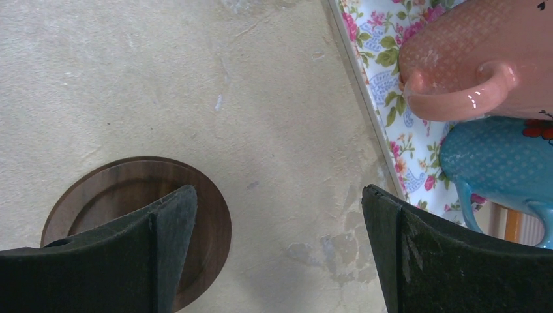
### Suppose the light blue cup at 496,151 and a cup placed at the exact middle of the image trade positions. Which way does the light blue cup at 496,151 travel, left or right?
left

### From the camera's view, if the gripper moved a little rightward, would the space between it and the light blue cup at 496,151 get smaller or larger?
smaller

### Is it false that the dark wood coaster at 133,180 sits left of the photo's centre?
no

